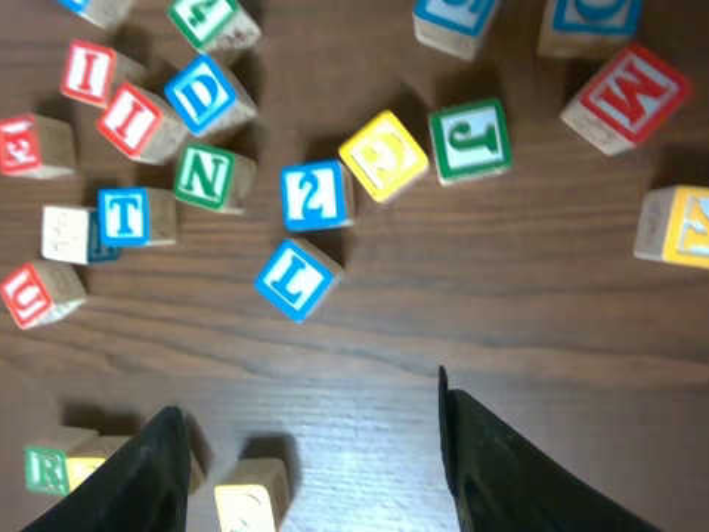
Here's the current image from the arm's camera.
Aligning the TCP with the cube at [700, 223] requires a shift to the right.
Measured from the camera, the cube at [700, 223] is 18.6 centimeters away.
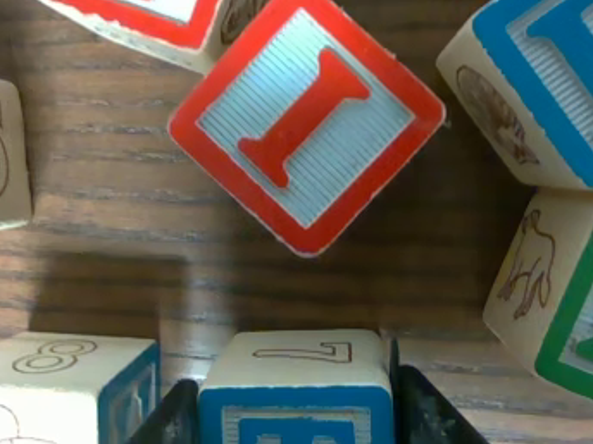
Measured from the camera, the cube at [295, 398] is 7.7 centimeters away.
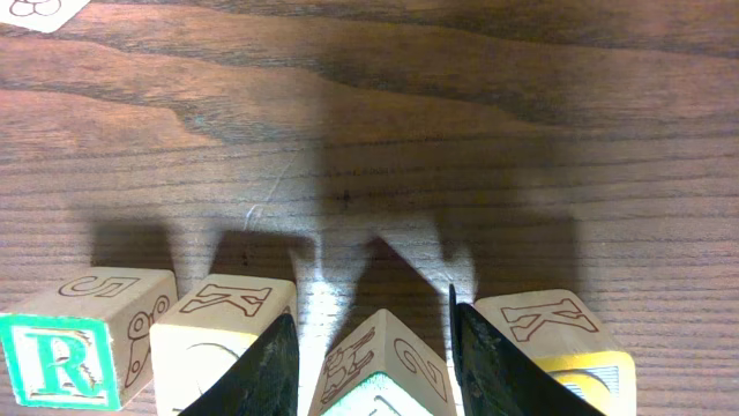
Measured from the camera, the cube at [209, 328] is 9.0 centimeters away.
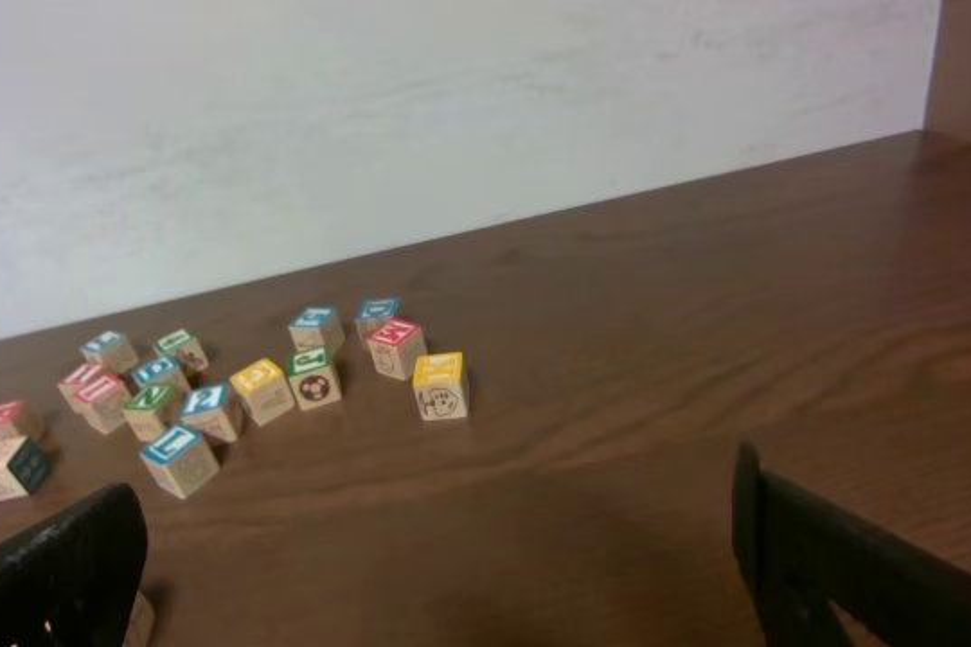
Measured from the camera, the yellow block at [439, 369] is 36.7 centimeters away.
